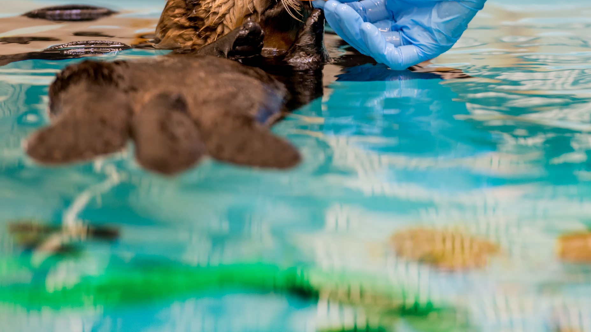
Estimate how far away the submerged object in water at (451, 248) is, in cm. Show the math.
Endpoints: (390, 241), (499, 249)
True span: about 8.6 cm
Span in pixels = sqrt((499 - 390)^2 + (249 - 241)^2) = 109 px
Focal length: about 3070 px
Depth = focal length * true span / span in pixels = 3070 * 8.6 / 109 = 242.2 cm
